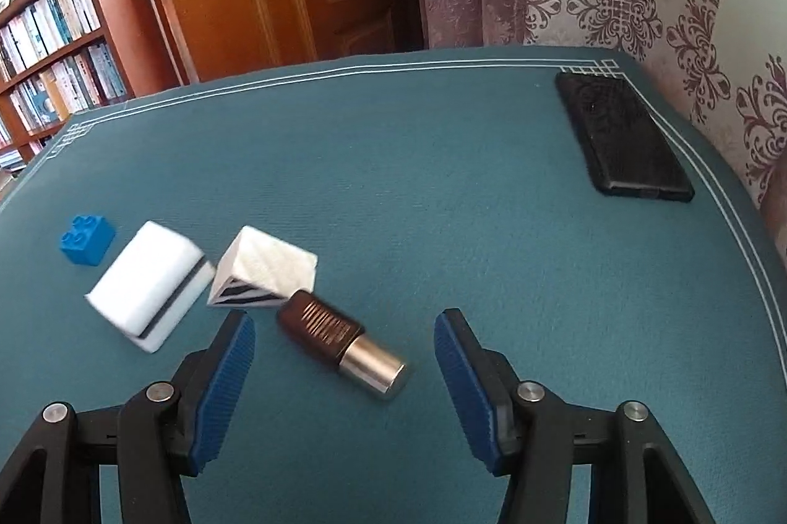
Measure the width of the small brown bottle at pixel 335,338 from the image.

About 2.0 cm.

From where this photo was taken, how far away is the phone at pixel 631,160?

19.3 cm, roughly.

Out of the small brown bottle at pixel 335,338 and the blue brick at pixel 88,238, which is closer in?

The small brown bottle, it seems.

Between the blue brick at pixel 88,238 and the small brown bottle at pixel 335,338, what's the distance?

Roughly 19.1 cm in a straight line.

